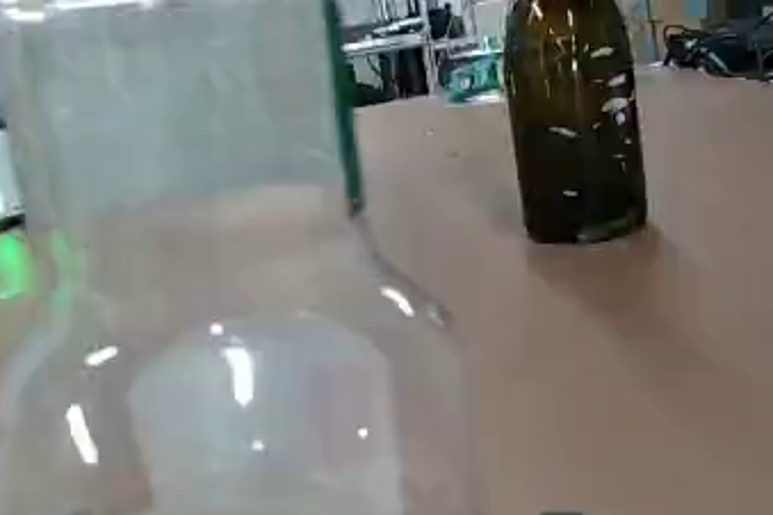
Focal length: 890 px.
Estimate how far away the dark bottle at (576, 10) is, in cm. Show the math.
True size ≈ 7.0 cm
Edge pixels: (509, 17), (615, 7)
Apparent size = √((615 - 509)² + (17 - 7)²) = 106 px
Depth = focal length × true size / apparent size = 890 × 7.0 / 106 = 58.8 cm
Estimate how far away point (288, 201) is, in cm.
11.2
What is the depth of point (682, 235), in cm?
57.4
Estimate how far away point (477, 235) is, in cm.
66.3
